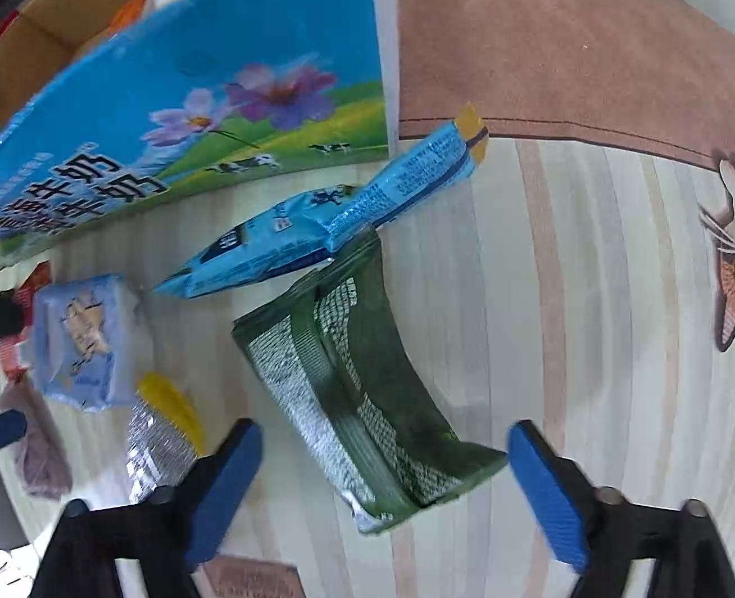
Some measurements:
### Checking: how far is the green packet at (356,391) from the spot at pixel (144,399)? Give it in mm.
112 millimeters

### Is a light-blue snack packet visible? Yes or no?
Yes

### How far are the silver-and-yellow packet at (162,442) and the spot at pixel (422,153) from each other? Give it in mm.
178 millimeters

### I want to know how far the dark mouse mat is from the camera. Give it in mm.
Not found

